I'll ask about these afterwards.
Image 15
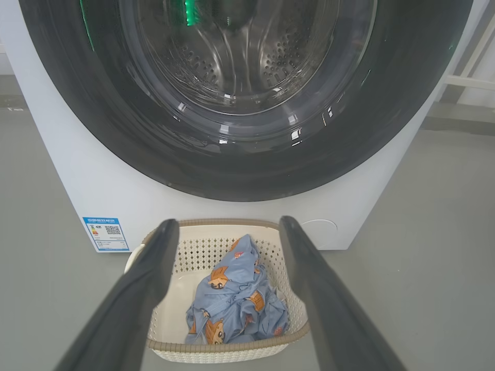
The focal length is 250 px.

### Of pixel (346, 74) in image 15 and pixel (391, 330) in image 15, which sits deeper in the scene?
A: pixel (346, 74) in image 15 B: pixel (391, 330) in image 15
B: pixel (391, 330) in image 15

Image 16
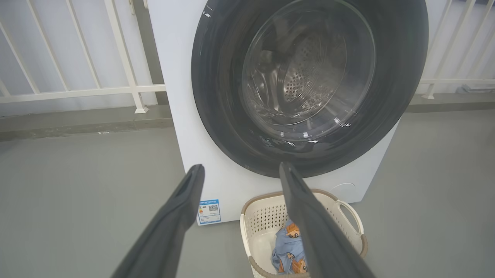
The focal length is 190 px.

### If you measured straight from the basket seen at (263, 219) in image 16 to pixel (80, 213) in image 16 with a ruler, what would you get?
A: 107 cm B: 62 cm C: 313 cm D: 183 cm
B: 62 cm

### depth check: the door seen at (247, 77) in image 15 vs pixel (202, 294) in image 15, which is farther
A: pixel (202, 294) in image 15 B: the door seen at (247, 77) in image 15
A: pixel (202, 294) in image 15

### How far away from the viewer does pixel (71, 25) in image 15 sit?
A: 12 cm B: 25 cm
B: 25 cm

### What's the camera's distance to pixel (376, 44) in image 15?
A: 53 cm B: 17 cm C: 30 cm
C: 30 cm

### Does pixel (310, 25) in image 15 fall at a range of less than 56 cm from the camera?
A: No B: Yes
B: Yes

